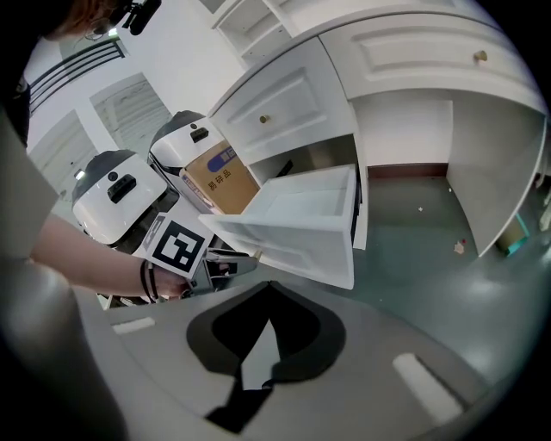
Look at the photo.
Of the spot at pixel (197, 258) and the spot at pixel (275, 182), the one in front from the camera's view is the spot at pixel (197, 258).
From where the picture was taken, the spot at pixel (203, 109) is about 91.0 cm away.
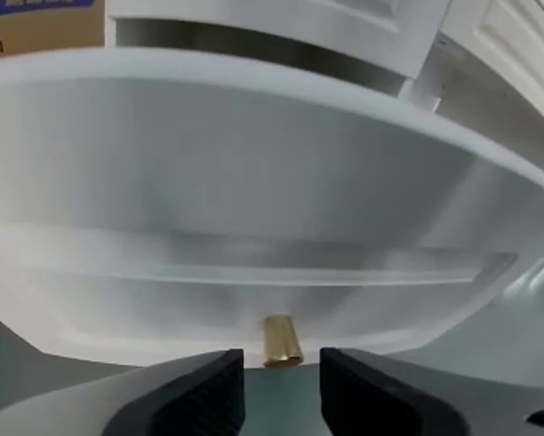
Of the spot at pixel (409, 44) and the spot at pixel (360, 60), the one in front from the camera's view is the spot at pixel (409, 44).
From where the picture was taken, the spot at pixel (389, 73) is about 27.9 cm away.
